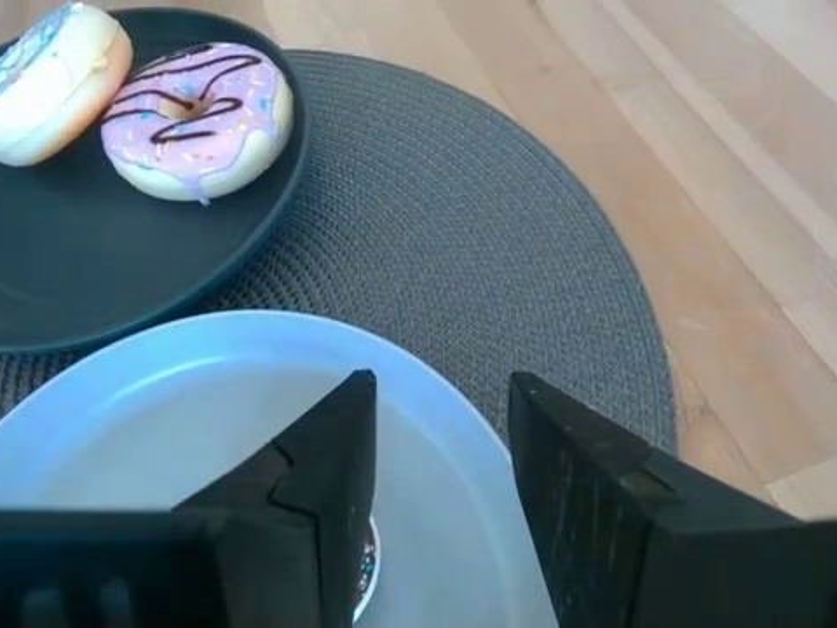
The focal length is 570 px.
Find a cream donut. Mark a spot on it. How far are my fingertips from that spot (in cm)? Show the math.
Where the fingertips would meet: pixel (448, 411), depth ≈ 10.9 cm
Cream donut: pixel (197, 121), depth ≈ 23.2 cm
Ahead = object depth - fingertip depth = 23.2 - 10.9 = 12.3 cm
Right of the fingertips ≈ -9.0 cm
Down from the fingertips ≈ -9.8 cm
Total distance = √(ahead² + right² + down²) = √(12.3² + (-9.0)² + (-9.8)²) = 18.1 cm
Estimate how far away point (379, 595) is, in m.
0.17
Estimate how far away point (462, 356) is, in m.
0.21
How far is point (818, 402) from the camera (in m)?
0.19
